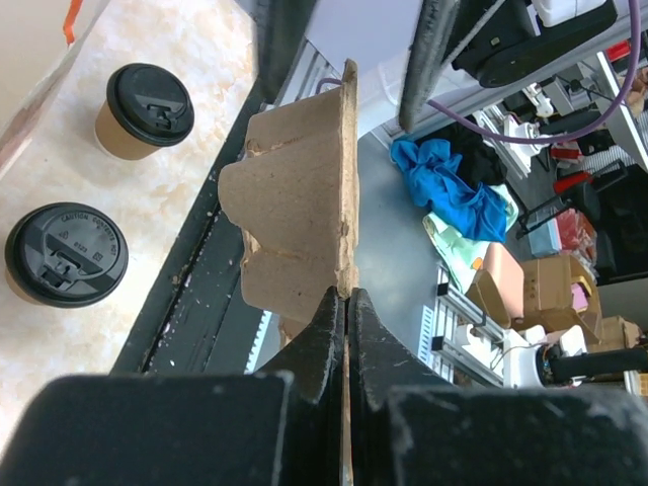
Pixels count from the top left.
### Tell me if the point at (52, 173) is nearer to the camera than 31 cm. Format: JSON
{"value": false}

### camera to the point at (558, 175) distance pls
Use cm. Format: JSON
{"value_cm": 403.5}

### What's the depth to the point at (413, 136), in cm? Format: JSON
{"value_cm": 92.4}

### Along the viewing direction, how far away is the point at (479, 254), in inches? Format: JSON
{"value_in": 40.7}

